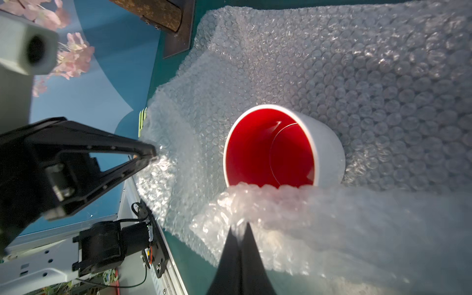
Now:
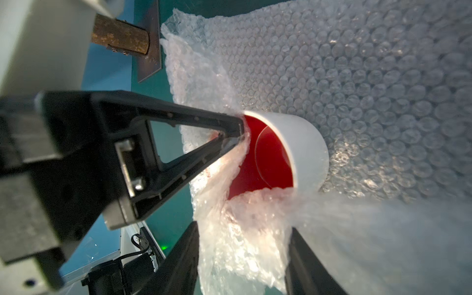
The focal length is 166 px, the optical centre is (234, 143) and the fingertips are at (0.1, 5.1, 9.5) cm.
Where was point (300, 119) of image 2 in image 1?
[322, 124]
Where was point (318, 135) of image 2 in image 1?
[338, 142]
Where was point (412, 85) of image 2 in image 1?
[444, 109]
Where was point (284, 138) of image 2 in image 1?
[312, 137]
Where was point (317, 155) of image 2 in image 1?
[334, 162]
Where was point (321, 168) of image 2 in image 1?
[335, 175]
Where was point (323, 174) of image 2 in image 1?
[336, 181]
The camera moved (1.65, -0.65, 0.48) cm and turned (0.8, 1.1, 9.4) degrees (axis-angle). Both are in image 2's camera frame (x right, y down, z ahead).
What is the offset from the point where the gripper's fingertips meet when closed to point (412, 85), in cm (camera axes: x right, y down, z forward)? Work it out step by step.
Same point in image 1: (444, 109)
Lens distortion: small
With the camera's turn undone = (444, 109) rotated by (-0.8, -1.1, -9.4) degrees = (427, 80)
Parallax in x = 427 - 412 = 15 px
Pixels from centre = 427 - 234 = 193 px
Depth = (focal length * move right - pixels from centre * move ahead) / parallax = (166 * 1.65 - 193 * 0.48) / 15 = (273.9 - 92.64) / 15 = 181.26 / 15 = 12.1 cm
Right of the camera ≈ 13.1 cm
Down from the camera ≈ -3.9 cm
Offset = (right, down, depth) - fingertips = (13.1, -3.9, 12.1) - (0.1, 5.1, 9.5) = (13.0, -9.0, 2.6) cm
Is that point where the fingertips would close? no
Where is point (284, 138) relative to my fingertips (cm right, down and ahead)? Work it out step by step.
Same point in image 1: (312, 137)
Lens distortion: small
With the camera's turn undone = (312, 137) rotated by (-0.8, -1.1, -9.4) degrees = (306, 127)
Parallax in x = 306 - 284 = 22 px
Pixels from centre = 306 - 234 = 72 px
Depth = (focal length * move right - pixels from centre * move ahead) / parallax = (166 * 1.65 - 72 * 0.48) / 22 = (273.9 - 34.56) / 22 = 239.34 / 22 = 10.9 cm
Right of the camera = (x - centre x) * depth / focal length = (284 - 234) * 10.9 / 166 = 3.3 cm
Down from the camera = (y - centre y) * depth / focal length = (138 - 143) * 10.9 / 166 = -0.3 cm
Offset = (right, down, depth) - fingertips = (3.3, -0.3, 10.9) - (0.1, 5.1, 9.5) = (3.2, -5.4, 1.4) cm
Is that point where the fingertips would close? no
